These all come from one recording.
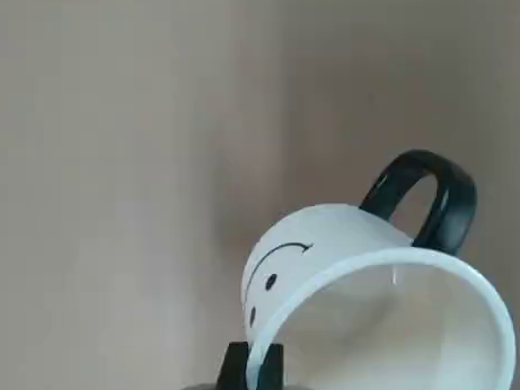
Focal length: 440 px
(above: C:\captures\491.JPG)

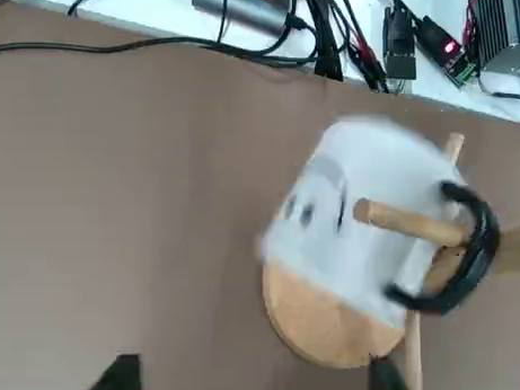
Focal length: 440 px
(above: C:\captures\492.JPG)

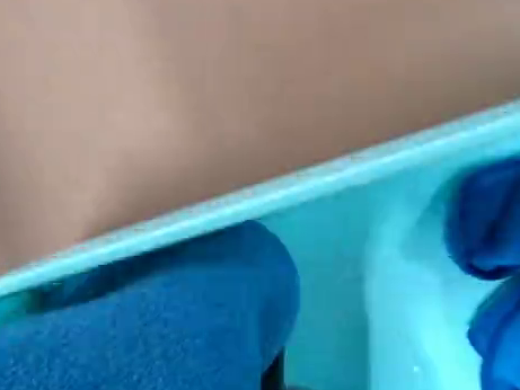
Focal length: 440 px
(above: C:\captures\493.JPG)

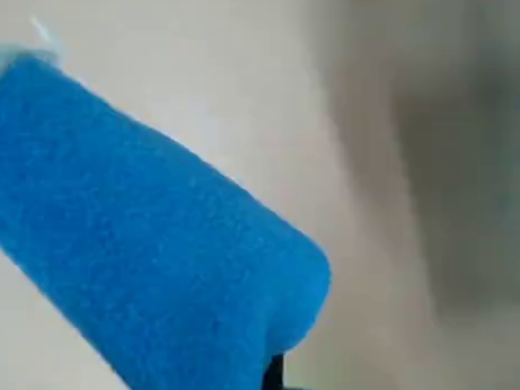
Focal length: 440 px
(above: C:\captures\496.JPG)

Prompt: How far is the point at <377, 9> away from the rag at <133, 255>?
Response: It's about 290 millimetres.

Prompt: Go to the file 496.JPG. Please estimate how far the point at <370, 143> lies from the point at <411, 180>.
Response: It comes to 50 millimetres.

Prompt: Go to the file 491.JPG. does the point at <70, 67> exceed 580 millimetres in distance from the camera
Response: No

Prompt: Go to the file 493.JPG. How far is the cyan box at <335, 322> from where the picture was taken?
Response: It's about 206 millimetres away.

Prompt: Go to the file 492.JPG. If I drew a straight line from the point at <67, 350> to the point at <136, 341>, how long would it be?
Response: About 53 millimetres.

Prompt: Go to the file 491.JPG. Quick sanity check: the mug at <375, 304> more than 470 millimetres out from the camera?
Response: No

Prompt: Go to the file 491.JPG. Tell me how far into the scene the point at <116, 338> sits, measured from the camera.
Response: Somewhere near 281 millimetres.

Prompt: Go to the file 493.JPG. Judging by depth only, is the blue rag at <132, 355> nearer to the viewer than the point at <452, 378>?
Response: Yes

